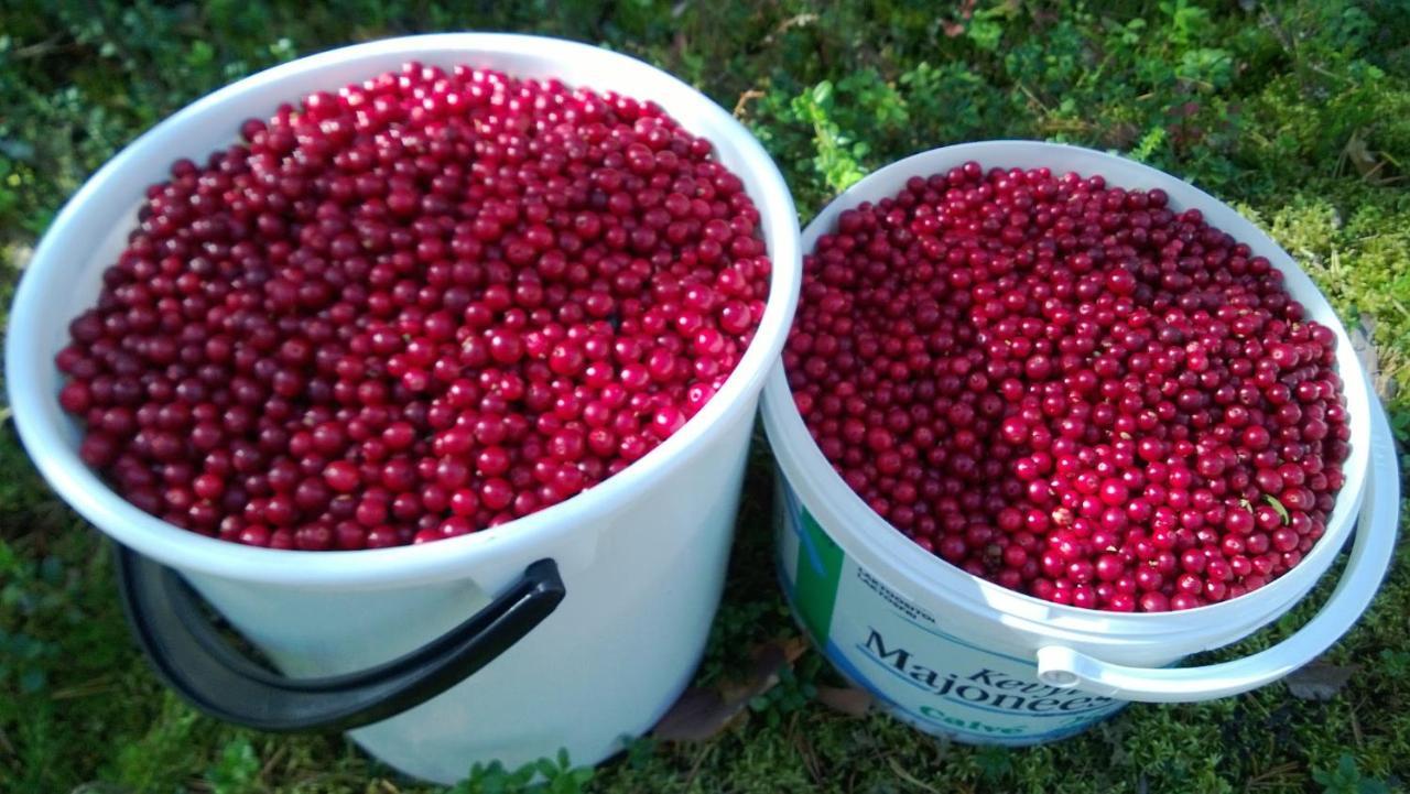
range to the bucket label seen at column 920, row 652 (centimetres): 59
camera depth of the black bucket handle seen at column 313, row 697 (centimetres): 47
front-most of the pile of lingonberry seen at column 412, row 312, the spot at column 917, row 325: pile of lingonberry seen at column 412, row 312
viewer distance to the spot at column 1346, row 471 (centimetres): 58
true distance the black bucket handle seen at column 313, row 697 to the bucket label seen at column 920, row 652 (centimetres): 25
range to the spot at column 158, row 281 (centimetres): 50
